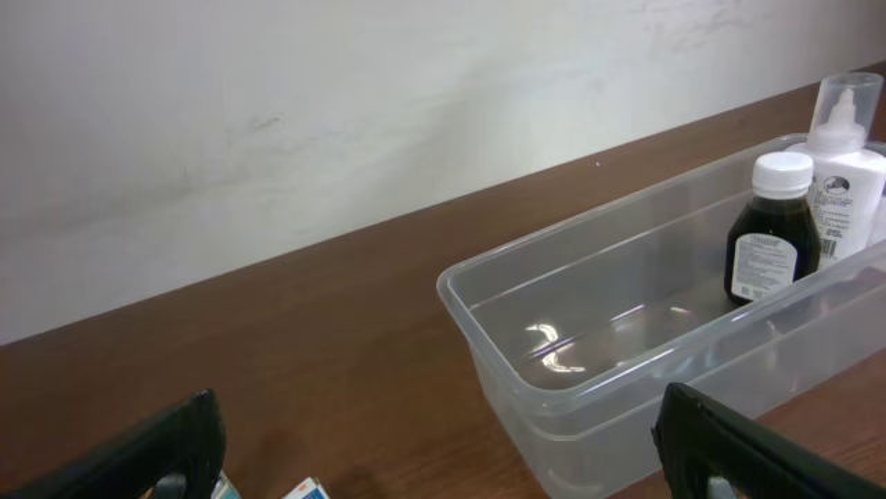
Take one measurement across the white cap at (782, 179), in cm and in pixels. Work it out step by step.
Actual span ≈ 3.0 cm
Edges: (782, 151), (782, 198)
Span in pixels = 198 - 151 = 47 px
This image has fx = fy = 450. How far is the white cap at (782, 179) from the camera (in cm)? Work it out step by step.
Depth = focal length × actual span / span in pixels = 450 × 3.0 / 47 = 28.7 cm
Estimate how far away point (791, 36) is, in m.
0.692
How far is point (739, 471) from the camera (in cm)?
7.0
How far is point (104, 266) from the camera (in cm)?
56.1
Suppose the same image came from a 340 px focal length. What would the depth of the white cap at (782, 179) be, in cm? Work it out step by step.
Depth = focal length × actual span / span in pixels = 340 × 3.0 / 47 = 21.7 cm
